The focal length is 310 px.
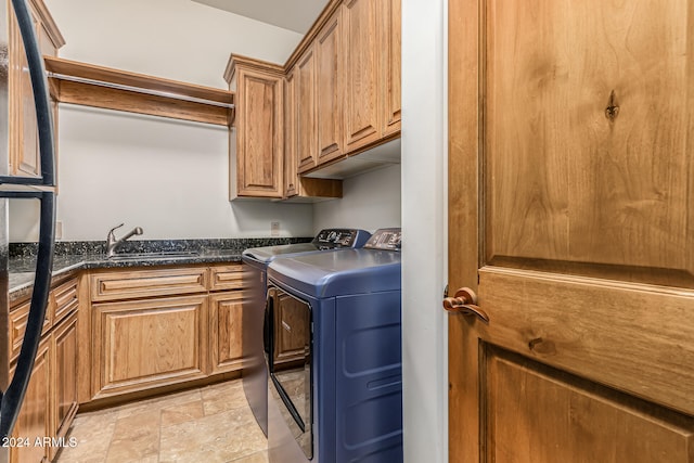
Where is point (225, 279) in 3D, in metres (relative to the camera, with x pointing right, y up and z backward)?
(-0.92, -0.36, -2.35)

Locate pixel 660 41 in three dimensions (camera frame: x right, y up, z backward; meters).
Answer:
(0.47, 0.29, -0.47)

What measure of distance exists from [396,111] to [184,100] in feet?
6.71

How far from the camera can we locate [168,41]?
261 cm

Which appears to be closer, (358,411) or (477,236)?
(477,236)

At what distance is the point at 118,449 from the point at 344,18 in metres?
2.67

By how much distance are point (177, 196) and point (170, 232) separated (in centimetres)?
31

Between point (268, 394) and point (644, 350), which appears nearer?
point (644, 350)

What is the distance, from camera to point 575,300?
22.6 inches

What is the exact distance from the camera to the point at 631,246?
509 millimetres

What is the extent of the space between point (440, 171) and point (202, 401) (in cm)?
222

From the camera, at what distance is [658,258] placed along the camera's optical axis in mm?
479

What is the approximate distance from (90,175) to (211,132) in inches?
38.0

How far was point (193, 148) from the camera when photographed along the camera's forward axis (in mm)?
2732

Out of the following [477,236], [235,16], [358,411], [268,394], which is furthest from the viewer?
[235,16]

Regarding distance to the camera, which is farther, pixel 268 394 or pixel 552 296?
pixel 268 394

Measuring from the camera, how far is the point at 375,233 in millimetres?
2010

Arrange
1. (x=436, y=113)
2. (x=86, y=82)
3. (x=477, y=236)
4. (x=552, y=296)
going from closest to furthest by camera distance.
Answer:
(x=552, y=296) → (x=477, y=236) → (x=436, y=113) → (x=86, y=82)

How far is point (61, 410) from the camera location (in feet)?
5.25

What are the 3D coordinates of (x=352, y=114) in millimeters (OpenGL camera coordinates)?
(33, 650, -1738)

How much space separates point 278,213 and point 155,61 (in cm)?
160

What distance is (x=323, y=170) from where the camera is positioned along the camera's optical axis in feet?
7.58

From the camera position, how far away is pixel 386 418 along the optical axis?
1.16m
